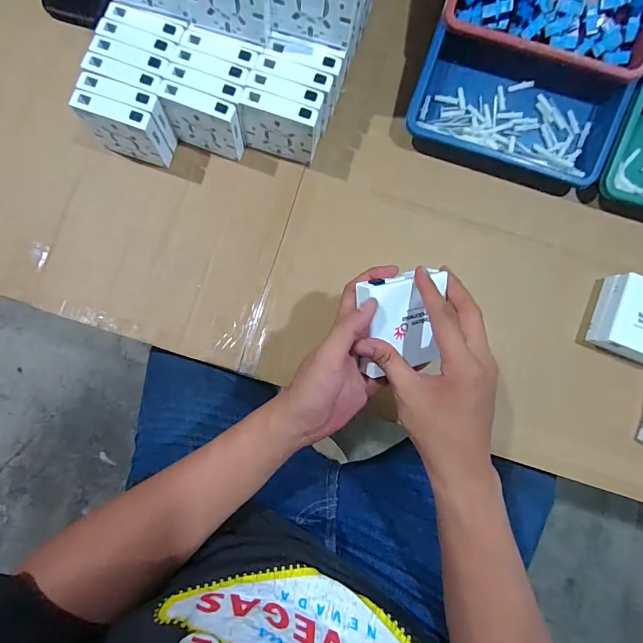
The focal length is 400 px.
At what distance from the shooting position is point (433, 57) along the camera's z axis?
1.583ft

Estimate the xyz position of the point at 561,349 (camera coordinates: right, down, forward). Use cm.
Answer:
(29.7, 3.4, 51.6)

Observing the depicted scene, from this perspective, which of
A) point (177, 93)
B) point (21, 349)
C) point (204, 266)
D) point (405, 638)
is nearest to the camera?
point (405, 638)

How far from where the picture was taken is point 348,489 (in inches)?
17.51

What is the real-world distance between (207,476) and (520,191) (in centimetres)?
48.6

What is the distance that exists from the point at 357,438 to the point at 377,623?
85.4 centimetres

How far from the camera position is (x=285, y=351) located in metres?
0.491

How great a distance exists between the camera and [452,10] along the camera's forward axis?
1.531ft

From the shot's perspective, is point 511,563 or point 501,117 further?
point 501,117

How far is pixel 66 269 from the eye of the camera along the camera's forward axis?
49.0cm

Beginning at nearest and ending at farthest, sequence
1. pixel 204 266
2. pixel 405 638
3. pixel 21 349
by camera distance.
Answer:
pixel 405 638
pixel 204 266
pixel 21 349

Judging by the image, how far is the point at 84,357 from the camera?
1.142 metres

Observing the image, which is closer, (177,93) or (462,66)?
(177,93)

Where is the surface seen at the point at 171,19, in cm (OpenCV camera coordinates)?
(-16.4, -32.9, 42.9)

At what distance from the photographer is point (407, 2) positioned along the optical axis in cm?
54.5

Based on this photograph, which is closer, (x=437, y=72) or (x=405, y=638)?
(x=405, y=638)

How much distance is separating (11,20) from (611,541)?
1.761m

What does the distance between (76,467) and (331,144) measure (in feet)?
3.789

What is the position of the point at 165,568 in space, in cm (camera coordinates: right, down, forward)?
(-13.3, 20.8, 33.3)

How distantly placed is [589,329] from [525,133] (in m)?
0.255

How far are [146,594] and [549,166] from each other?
0.623 meters

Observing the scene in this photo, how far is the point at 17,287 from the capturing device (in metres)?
0.471

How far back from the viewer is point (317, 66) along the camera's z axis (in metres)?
0.437
